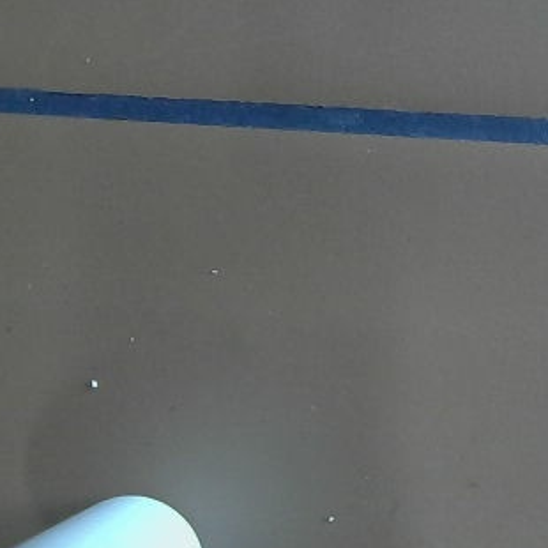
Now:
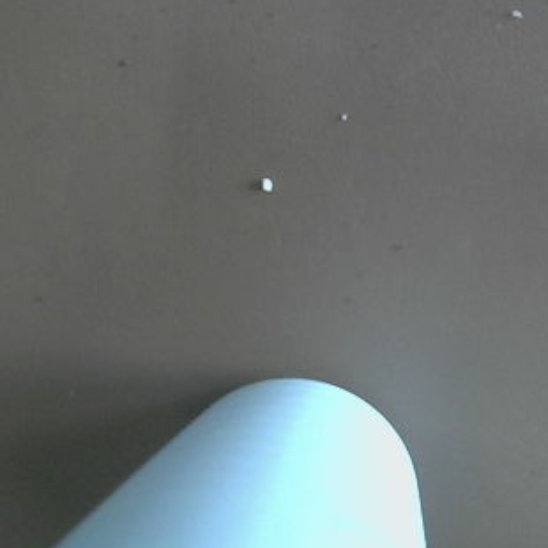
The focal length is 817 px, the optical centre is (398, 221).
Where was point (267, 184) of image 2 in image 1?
[95, 383]
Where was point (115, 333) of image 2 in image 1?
[19, 486]
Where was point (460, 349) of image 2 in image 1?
[220, 462]
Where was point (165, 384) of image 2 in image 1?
[52, 514]
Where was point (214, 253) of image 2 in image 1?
[72, 428]
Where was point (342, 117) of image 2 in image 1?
[132, 339]
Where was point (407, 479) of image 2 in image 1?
[190, 543]
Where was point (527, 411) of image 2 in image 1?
[266, 493]
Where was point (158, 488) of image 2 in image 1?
[24, 547]
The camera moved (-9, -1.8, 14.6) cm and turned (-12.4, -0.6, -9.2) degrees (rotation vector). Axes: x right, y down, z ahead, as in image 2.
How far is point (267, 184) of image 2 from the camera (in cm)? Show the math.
In image 1: (95, 383)
Lens distortion: small
Corrected for the turn = (95, 383) rotated by (12.4, 0.6, 9.2) degrees = (101, 156)
Disparity in x = 101 - 267 = -166 px
Pixels from centre = 101 - 398 = -297 px
Depth = (focal length * move right - pixels from centre * move ahead) / disparity = (817 * (-9) - (-297) * 14.6) / (-166) = (-7353 - (-4336.2)) / (-166) = -3016.8 / (-166) = 18.2 cm
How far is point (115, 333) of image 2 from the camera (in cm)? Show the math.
In image 1: (19, 486)
Lens distortion: small
Corrected for the turn = (19, 486) rotated by (12.4, 0.6, 9.2) degrees = (21, 241)
Disparity in x = 21 - 115 = -94 px
Pixels from centre = 21 - 398 = -377 px
Depth = (focal length * move right - pixels from centre * move ahead) / disparity = (817 * (-9) - (-377) * 14.6) / (-94) = (-7353 - (-5504.2)) / (-94) = -1848.8 / (-94) = 19.7 cm
